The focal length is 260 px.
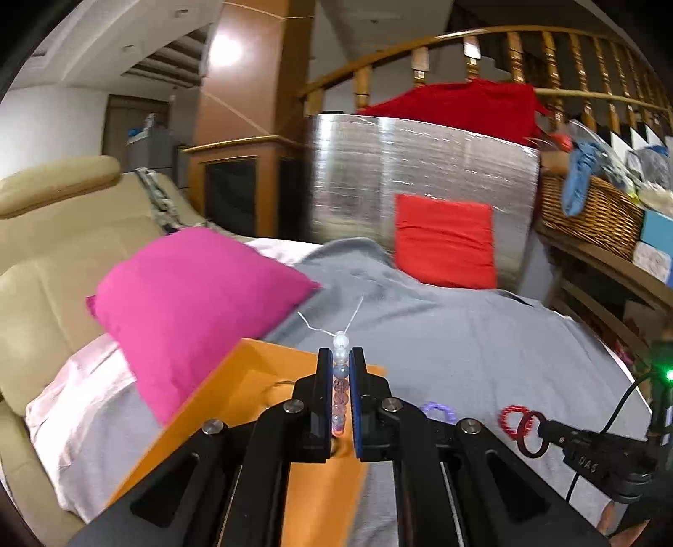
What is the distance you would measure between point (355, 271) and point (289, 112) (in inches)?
29.74

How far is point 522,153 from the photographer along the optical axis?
748 mm

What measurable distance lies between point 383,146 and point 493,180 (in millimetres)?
476

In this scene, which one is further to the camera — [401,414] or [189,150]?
[189,150]

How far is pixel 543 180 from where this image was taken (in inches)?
27.04

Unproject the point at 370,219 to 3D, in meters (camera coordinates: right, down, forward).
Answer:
(0.145, -0.294, 1.055)

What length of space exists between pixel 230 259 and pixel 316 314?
0.665 feet

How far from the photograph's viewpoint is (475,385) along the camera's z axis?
345 millimetres

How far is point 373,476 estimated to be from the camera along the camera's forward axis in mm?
223

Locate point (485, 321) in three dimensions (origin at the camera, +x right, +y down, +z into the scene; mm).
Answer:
(357, 78, 542)

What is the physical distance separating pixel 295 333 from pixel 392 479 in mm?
305

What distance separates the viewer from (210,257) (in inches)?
17.40

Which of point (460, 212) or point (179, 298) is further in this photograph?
point (460, 212)

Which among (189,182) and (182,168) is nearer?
(189,182)

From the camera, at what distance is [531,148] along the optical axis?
714mm

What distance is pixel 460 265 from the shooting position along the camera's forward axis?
824mm

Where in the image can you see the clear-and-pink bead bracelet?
(340, 379)

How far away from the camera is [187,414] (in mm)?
226
